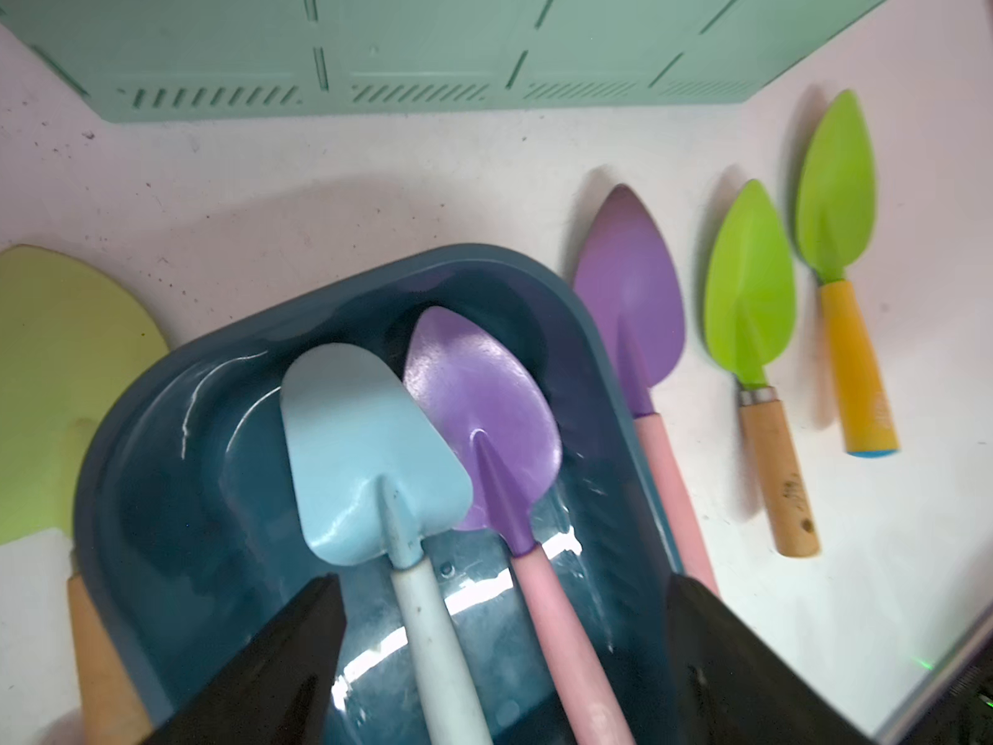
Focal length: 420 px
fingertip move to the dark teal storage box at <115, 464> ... 0.11 m left, 0.01 m up, 0.03 m forward.
